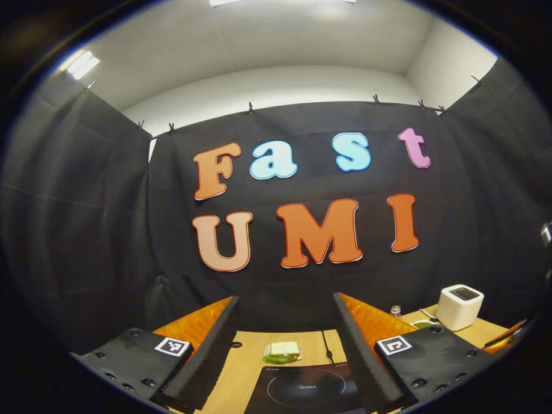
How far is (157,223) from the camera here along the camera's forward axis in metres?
0.820

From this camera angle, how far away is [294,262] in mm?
728

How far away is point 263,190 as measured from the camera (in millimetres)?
790

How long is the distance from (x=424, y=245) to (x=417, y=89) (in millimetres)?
2160

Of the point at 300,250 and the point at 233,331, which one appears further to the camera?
the point at 300,250

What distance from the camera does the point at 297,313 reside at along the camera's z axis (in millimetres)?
711

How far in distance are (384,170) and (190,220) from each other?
2.952ft

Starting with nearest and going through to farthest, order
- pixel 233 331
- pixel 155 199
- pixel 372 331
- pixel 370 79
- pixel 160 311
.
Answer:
pixel 372 331
pixel 233 331
pixel 160 311
pixel 155 199
pixel 370 79

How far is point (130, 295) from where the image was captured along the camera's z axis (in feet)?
1.825

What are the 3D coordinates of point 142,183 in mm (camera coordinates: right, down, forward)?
(-710, -143, 834)

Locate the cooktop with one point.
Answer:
(300, 389)

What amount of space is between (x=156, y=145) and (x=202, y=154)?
1.148ft

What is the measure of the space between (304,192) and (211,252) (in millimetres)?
502

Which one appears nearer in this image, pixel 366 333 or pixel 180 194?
pixel 366 333

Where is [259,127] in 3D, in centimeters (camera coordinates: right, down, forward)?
(-8.3, -43.5, 84.8)

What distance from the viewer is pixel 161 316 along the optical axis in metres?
0.653

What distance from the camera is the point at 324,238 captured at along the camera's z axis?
2.346 ft

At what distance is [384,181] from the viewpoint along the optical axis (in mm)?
697
